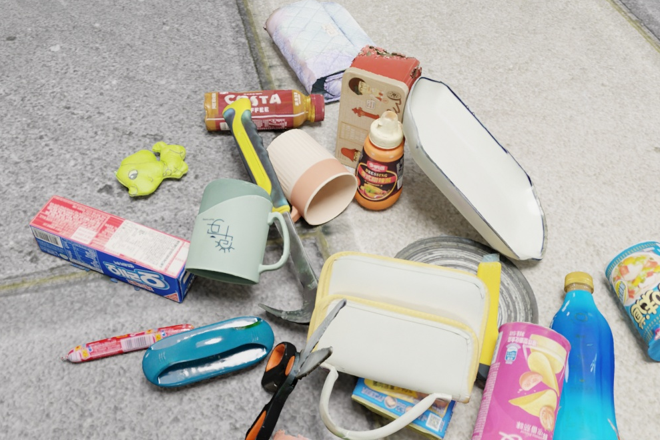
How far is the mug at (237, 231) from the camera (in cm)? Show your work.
Edge pixels: (237, 179), (237, 283)
Physical size across the line of sight ≈ 11.7 cm
Apparent size = 283 − 179 = 104 px
Focal length ≈ 610 px
Depth = focal length × physical size ÷ apparent size = 610 × 11.7 ÷ 104 = 68.6 cm
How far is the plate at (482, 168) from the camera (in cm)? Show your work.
Edge pixels: (407, 97), (544, 249)
Physical size across the line of sight ≈ 25.1 cm
Apparent size = √((544 − 407)² + (249 − 97)²) = 205 px
Depth = focal length × physical size ÷ apparent size = 610 × 25.1 ÷ 205 = 74.7 cm
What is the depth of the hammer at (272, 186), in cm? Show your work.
Edge pixels: (248, 98), (291, 322)
Physical size across the line of sight ≈ 27.8 cm
Apparent size = √((291 − 248)² + (322 − 98)²) = 228 px
Depth = focal length × physical size ÷ apparent size = 610 × 27.8 ÷ 228 = 74.4 cm
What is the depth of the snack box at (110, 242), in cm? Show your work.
Edge pixels: (32, 219), (193, 277)
Physical size across the line of sight ≈ 20.8 cm
Apparent size = √((193 − 32)² + (277 − 219)²) = 171 px
Depth = focal length × physical size ÷ apparent size = 610 × 20.8 ÷ 171 = 74.2 cm
